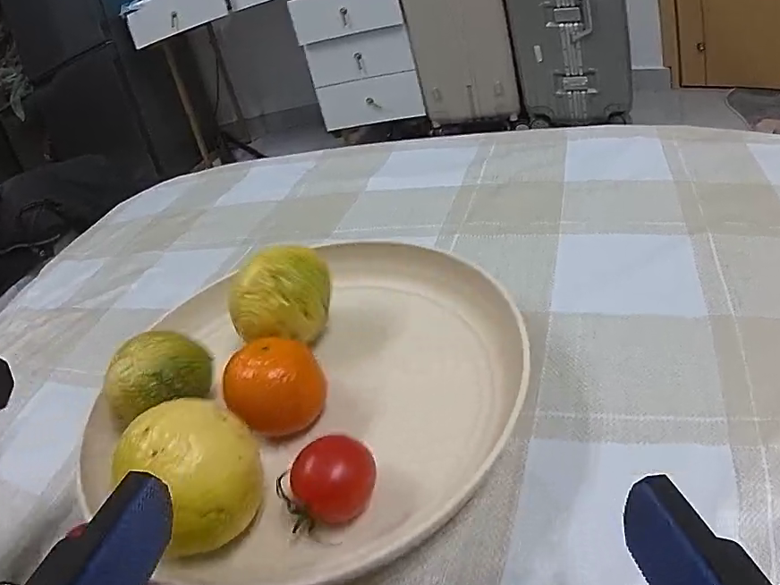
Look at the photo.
Point to a red tomato. x=334, y=478
